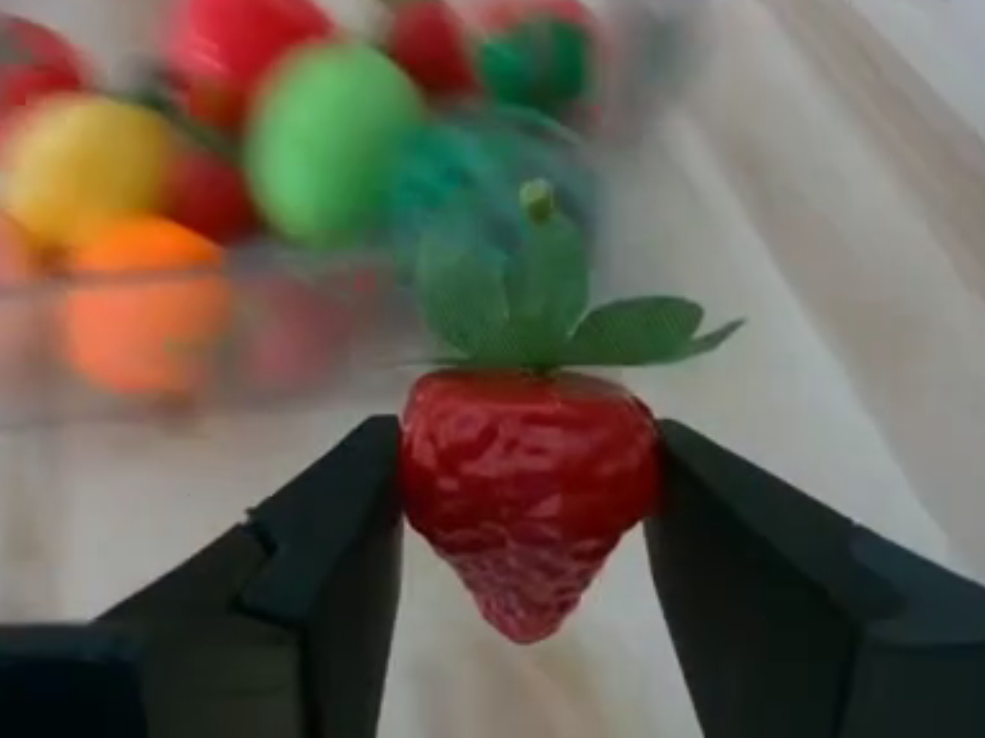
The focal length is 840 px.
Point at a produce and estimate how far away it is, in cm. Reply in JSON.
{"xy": [343, 109], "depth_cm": 23.6}
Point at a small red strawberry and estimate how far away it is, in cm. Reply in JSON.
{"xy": [423, 34], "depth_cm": 26.4}
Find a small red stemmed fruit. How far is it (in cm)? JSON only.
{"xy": [16, 65], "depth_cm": 27.6}
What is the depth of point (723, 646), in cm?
8.0
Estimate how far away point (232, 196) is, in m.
0.261
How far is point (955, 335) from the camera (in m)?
0.222
